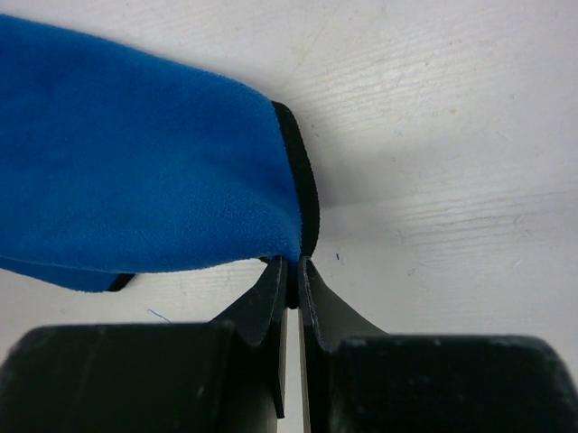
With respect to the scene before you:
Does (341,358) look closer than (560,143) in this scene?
Yes

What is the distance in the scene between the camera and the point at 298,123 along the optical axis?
0.656ft

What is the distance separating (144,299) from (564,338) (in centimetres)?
26.5

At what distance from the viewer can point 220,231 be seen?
177 millimetres

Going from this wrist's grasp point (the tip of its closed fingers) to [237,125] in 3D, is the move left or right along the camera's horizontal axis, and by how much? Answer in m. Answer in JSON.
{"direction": "left", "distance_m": 0.031}

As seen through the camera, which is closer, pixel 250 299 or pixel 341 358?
pixel 341 358

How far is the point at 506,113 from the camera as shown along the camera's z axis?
0.176 meters

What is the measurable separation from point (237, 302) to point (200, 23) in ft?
0.570

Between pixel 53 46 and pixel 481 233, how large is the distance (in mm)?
272

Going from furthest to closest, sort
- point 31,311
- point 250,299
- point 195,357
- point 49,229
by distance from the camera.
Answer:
1. point 31,311
2. point 49,229
3. point 250,299
4. point 195,357

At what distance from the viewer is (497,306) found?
7.85 inches

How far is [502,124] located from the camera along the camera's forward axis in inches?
6.99

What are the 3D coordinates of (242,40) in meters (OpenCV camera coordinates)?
(-0.030, -0.101, 0.196)

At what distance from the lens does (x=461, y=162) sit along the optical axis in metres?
0.186

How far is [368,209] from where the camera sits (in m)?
0.203

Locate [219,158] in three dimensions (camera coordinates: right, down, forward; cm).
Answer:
(-4.2, -3.5, 19.6)

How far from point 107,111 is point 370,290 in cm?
19.4

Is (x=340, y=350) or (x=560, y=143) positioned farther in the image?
(x=560, y=143)

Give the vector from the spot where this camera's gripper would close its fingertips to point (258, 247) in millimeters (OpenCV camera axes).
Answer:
(-16, -6, 16)

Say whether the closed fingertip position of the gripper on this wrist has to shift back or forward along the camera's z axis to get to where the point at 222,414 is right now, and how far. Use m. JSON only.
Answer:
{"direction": "back", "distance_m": 0.113}

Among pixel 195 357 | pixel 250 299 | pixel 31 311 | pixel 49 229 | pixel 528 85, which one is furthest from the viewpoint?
pixel 31 311

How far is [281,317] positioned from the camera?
0.089 meters

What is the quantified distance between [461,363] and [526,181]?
0.607 feet

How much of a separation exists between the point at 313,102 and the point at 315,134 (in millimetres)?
18

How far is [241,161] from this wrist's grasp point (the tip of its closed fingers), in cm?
7.2

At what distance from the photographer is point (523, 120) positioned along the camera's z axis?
175 millimetres

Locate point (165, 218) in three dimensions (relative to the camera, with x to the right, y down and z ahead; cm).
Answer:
(-7.2, -0.2, 19.5)
